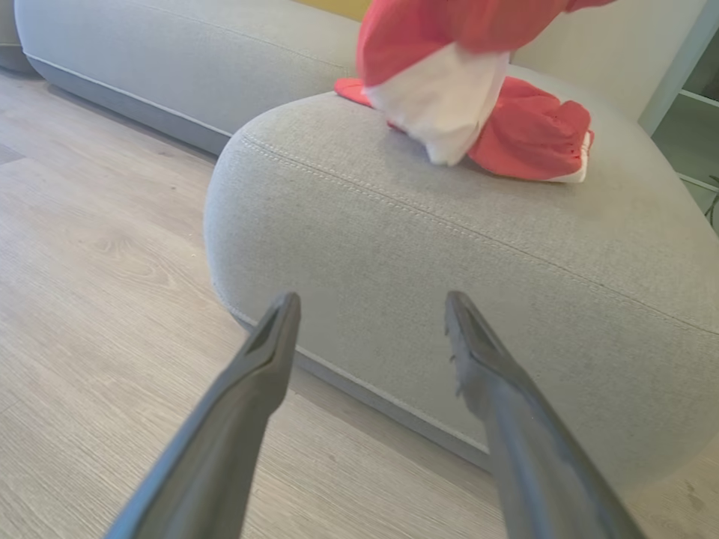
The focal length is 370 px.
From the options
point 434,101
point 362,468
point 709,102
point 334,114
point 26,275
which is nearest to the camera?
point 434,101

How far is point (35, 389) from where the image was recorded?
0.474 metres

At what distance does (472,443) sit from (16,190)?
983 millimetres

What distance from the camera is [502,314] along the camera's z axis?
31.1 centimetres

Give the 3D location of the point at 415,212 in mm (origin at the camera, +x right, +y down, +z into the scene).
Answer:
(50, -52, 327)

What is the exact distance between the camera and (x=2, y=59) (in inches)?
47.35

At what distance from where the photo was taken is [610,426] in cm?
30.8

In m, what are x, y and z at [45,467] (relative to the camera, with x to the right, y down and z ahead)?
(-0.348, 0.220, 0.412)

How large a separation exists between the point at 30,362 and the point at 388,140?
55.0 centimetres

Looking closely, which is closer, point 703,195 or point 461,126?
point 461,126

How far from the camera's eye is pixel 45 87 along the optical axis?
46.67 inches

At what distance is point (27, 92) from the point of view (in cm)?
113.4

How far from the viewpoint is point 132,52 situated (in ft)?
3.050

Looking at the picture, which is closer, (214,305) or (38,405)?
(38,405)

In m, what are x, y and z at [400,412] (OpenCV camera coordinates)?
(0.050, 0.177, 0.454)

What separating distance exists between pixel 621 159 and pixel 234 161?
1.495ft

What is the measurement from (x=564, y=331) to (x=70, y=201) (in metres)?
0.931

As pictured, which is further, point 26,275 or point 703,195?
point 703,195

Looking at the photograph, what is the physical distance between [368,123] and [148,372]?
17.59 inches

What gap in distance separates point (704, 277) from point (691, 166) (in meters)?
1.461

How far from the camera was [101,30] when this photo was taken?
3.087 feet

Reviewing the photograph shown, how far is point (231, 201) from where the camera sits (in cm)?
40.7

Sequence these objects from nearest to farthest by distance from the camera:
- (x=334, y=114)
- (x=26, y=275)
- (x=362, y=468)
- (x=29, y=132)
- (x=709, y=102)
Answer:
(x=334, y=114) → (x=362, y=468) → (x=26, y=275) → (x=29, y=132) → (x=709, y=102)
